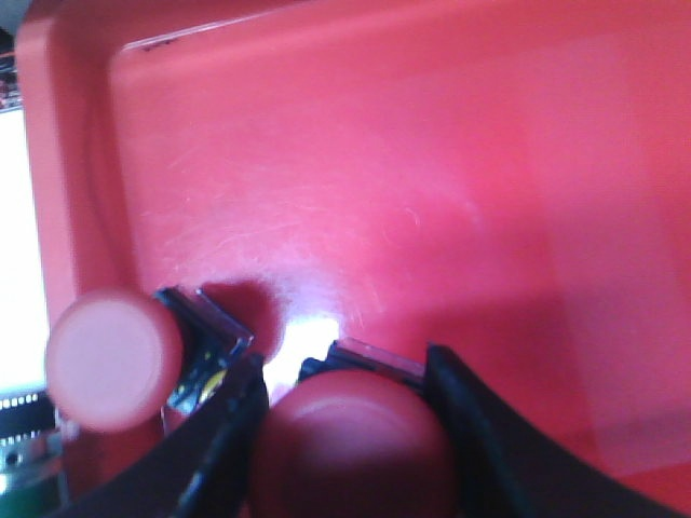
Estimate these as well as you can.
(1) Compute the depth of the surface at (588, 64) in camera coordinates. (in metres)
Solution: 0.225 metres
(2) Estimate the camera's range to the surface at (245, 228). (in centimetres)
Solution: 22.7 centimetres
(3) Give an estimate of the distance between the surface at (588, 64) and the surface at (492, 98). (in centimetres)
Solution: 4.2 centimetres
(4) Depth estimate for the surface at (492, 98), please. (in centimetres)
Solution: 22.7 centimetres
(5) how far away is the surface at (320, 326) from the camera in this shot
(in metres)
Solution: 0.219 metres
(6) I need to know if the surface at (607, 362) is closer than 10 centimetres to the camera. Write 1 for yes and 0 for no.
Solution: 0
